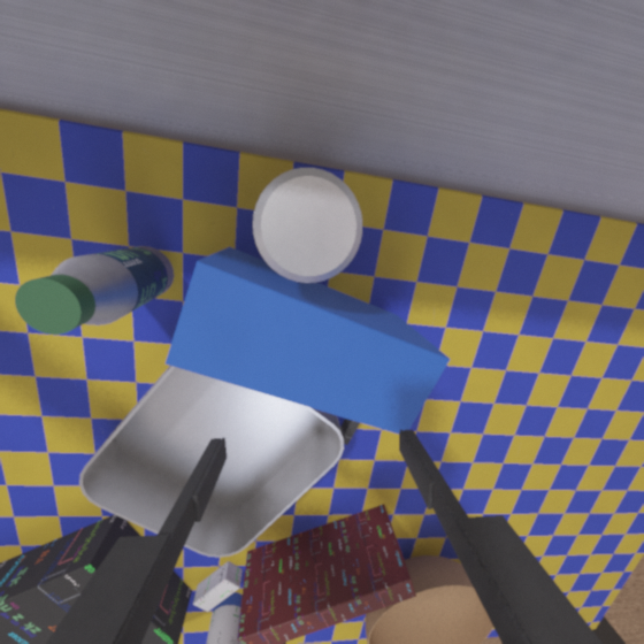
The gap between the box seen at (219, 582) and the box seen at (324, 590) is 1.8 centimeters.
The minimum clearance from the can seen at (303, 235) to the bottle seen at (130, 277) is 9.0 centimeters.
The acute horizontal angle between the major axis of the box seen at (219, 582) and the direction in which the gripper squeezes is 40°.
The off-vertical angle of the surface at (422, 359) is 90°.
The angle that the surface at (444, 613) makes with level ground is 46°.
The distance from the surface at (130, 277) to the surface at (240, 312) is 8.2 centimeters.
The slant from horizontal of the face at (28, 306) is 0°.
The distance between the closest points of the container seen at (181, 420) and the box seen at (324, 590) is 7.5 centimeters.
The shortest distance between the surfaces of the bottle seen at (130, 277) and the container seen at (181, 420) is 4.7 centimeters.
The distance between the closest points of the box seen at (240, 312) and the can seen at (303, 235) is 1.4 centimeters.
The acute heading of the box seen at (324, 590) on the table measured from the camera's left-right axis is 17°.
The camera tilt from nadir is 20°.
